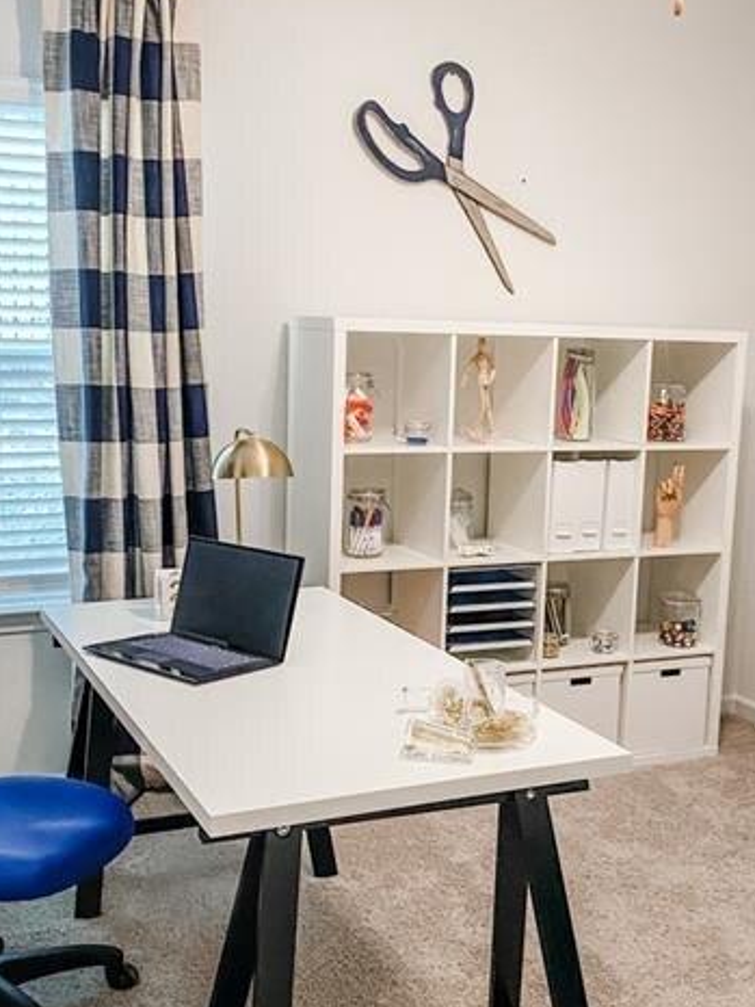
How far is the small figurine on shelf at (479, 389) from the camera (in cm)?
398.2
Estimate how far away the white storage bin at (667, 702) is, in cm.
424.2
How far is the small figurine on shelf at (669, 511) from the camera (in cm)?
430.9
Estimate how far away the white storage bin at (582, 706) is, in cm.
409.8
